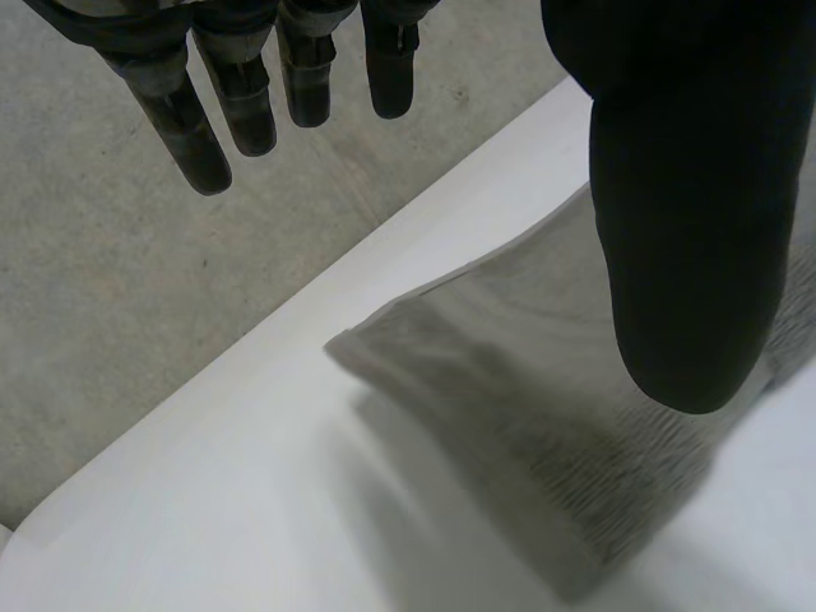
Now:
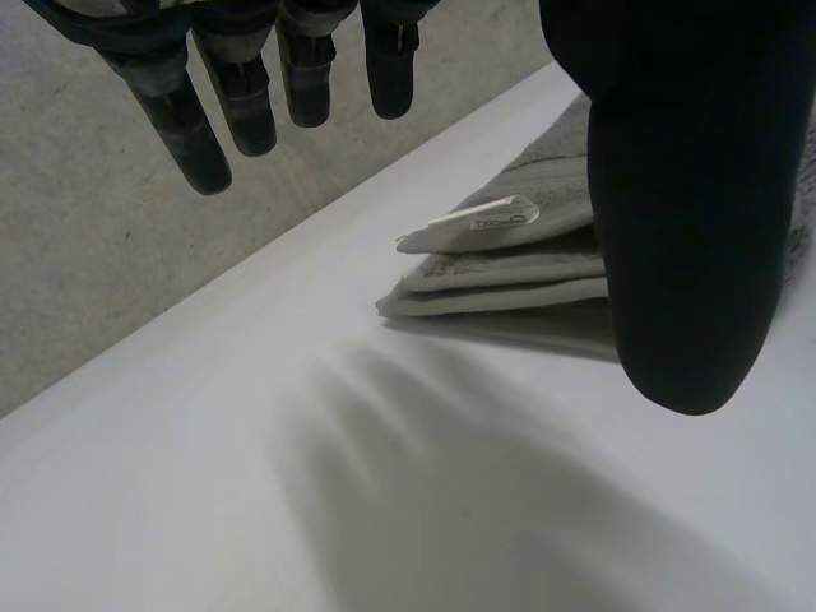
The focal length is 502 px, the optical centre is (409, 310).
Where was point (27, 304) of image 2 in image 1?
[118, 338]
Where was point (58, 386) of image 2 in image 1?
[152, 416]
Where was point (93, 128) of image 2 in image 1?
[167, 163]
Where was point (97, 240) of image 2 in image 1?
[177, 271]
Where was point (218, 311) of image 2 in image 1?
[302, 333]
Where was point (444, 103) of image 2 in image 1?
[499, 101]
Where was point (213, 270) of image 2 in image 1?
[287, 291]
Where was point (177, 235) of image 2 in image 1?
[251, 259]
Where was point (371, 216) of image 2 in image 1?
[444, 224]
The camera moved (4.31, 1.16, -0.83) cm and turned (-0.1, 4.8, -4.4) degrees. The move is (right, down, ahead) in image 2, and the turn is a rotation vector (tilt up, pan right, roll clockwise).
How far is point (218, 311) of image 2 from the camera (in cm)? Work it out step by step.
Same point in image 1: (302, 333)
Lens distortion: small
Without the rotation = (302, 333) rotated by (0.1, -4.8, 4.4) degrees = (256, 323)
Shift in x = 256 − 218 = 38 px
Pixels from centre = 256 − 409 = -153 px
Depth = (focal length × move right − pixels from centre × move ahead) / shift = (502 × 4.31 − (-153) × (-0.83)) / 38 = (2163.62 − 126.99) / 38 = 2036.63 / 38 = 53.6 cm
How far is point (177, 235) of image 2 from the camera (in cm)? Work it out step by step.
Same point in image 1: (251, 259)
Lens distortion: small
Without the rotation = (251, 259) rotated by (0.1, -4.8, 4.4) degrees = (208, 243)
Shift in x = 208 − 177 = 31 px
Pixels from centre = 208 − 409 = -201 px
Depth = (focal length × move right − pixels from centre × move ahead) / shift = (502 × 4.31 − (-201) × (-0.83)) / 31 = (2163.62 − 166.83) / 31 = 1996.79 / 31 = 64.4 cm
